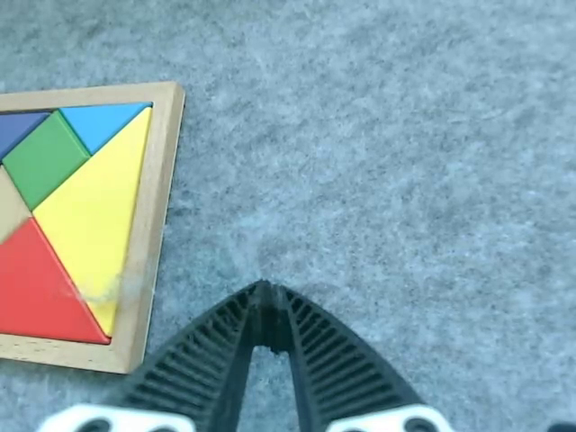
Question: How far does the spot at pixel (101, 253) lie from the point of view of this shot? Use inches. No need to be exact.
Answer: 6 inches

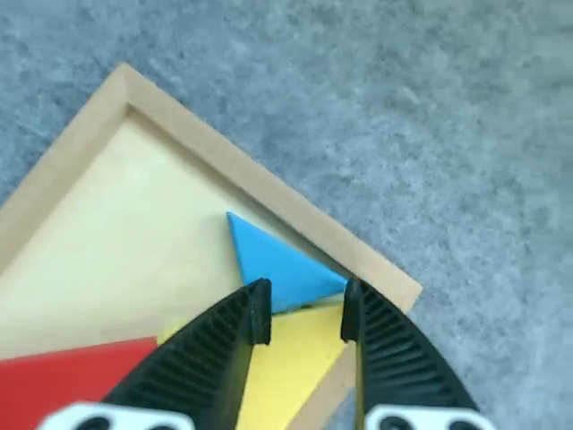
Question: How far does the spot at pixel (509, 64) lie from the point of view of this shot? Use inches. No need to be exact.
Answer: 6 inches

